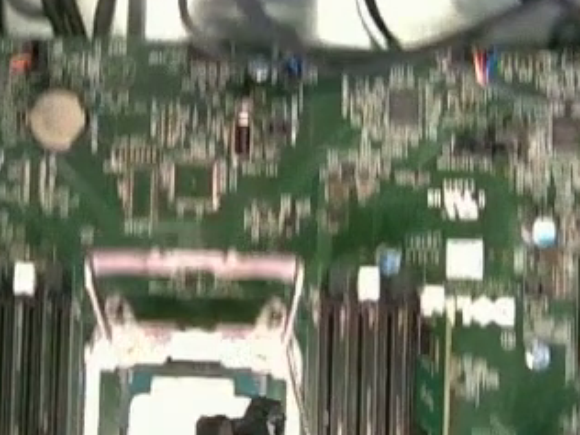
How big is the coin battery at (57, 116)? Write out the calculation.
Actual span ≈ 2.1 cm
Opposite edges: (38, 142), (75, 94)
Span in the image = √((75 − 38)² + (142 − 94)²) = 61 px
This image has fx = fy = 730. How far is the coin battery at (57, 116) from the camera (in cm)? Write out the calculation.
Distance from the camera = focal length × actual span ÷ span in the image = 730 × 2.1 ÷ 61 = 25.1 cm
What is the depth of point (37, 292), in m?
0.25
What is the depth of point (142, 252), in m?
0.26
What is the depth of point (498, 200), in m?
0.26
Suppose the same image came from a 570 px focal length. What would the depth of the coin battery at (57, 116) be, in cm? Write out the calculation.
Distance from the camera = focal length × actual span ÷ span in the image = 570 × 2.1 ÷ 61 = 19.6 cm
